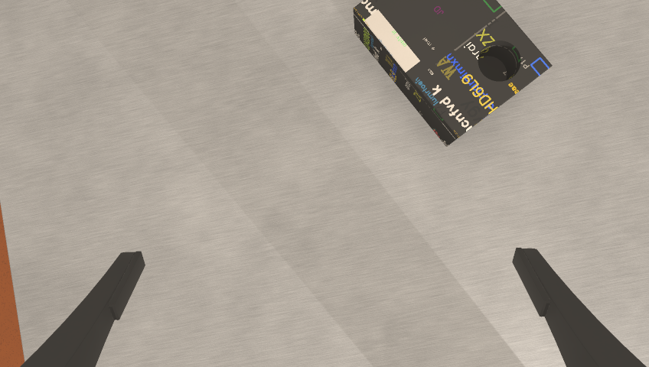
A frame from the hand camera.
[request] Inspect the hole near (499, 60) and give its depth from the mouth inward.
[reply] Roughly 0.024 m
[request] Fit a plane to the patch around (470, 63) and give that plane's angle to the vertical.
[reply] Roughly 90°
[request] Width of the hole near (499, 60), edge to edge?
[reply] Roughly 0.022 m
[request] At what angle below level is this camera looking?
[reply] Roughly 84°
